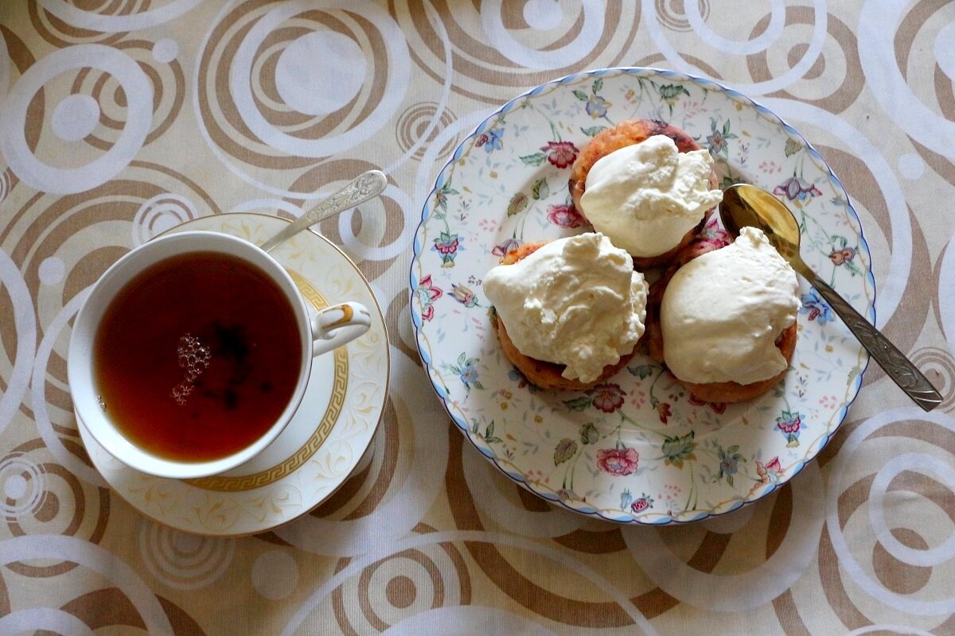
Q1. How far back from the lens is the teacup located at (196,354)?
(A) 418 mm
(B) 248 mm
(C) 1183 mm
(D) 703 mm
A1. A

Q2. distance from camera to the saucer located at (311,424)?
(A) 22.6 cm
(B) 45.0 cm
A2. B

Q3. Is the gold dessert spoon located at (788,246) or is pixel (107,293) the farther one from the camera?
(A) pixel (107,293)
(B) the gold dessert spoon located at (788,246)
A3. B

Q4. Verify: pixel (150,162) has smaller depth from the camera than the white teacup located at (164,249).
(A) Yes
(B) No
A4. B

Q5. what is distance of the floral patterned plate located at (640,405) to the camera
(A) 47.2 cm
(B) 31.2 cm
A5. A

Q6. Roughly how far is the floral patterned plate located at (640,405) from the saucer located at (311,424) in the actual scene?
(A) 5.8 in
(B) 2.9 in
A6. A

